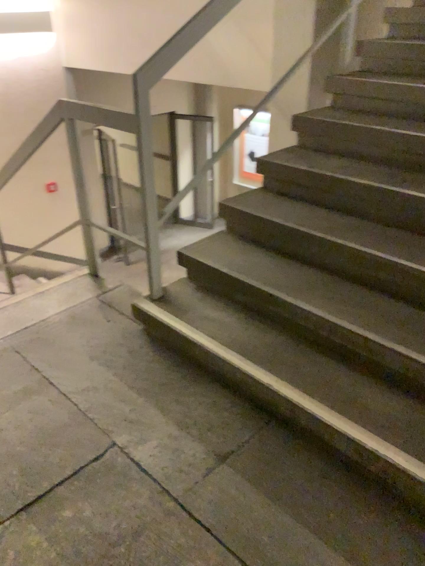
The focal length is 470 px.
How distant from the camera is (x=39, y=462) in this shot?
1575mm

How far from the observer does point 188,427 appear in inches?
67.0

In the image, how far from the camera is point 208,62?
4598 millimetres

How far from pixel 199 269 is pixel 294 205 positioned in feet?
1.88

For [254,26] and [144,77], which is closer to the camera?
[144,77]

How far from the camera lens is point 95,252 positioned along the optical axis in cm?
253

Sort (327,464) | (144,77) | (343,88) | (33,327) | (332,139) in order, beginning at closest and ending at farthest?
1. (327,464)
2. (144,77)
3. (33,327)
4. (332,139)
5. (343,88)

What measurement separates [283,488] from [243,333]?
62 cm

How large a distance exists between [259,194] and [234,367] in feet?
3.47

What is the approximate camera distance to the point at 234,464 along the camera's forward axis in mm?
1559

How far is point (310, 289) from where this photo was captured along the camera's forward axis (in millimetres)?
1917

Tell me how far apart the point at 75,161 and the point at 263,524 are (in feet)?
6.00

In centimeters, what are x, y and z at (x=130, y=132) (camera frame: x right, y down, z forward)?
(-35, -63, 206)

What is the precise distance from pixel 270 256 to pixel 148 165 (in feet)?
2.31

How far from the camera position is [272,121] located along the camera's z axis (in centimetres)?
404

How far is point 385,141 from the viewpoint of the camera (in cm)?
221

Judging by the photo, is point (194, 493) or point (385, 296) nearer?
point (194, 493)

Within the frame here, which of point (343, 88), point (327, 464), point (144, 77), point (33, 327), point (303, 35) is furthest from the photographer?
point (303, 35)

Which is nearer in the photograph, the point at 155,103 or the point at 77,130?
the point at 77,130

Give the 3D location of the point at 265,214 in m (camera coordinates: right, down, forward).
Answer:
(0.25, -0.29, 2.19)

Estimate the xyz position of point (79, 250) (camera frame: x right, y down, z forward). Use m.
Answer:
(-0.86, -0.18, 3.09)

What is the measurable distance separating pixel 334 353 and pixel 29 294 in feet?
5.30

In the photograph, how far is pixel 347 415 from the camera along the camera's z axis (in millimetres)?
1533
